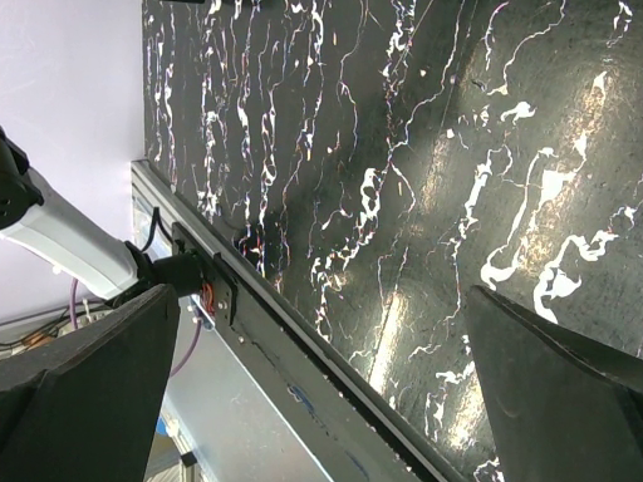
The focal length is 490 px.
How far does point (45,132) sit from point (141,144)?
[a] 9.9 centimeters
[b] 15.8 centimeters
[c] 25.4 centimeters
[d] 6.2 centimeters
[b] 15.8 centimeters
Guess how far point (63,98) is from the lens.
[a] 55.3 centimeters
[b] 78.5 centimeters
[b] 78.5 centimeters
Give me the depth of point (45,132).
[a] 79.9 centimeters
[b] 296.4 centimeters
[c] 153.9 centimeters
[a] 79.9 centimeters
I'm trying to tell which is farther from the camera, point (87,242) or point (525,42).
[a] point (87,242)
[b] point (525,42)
[a] point (87,242)
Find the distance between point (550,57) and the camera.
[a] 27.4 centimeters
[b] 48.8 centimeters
[a] 27.4 centimeters
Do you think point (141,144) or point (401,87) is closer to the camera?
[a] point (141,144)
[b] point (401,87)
[b] point (401,87)
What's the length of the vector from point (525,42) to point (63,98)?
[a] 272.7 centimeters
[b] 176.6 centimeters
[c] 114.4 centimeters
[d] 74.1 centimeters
[d] 74.1 centimeters
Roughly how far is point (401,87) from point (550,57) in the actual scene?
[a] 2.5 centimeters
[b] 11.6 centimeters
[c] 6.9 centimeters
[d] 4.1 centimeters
[b] 11.6 centimeters
